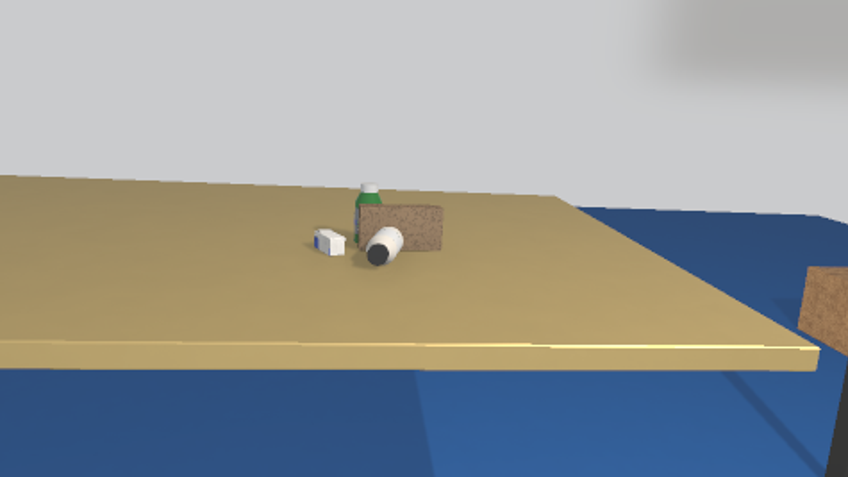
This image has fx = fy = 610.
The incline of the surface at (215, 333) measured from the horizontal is 1°.
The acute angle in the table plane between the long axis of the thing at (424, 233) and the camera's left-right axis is 11°.
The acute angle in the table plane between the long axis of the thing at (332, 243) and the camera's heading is 34°.
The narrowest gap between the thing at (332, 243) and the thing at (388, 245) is 4.2 centimetres.
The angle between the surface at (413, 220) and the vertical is 0°.
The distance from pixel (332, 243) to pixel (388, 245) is 10.0 centimetres.
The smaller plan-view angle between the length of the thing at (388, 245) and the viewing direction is 7°.
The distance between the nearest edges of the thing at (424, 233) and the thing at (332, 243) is 3.1 centimetres.
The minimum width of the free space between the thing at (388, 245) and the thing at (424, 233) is 1.2 centimetres.
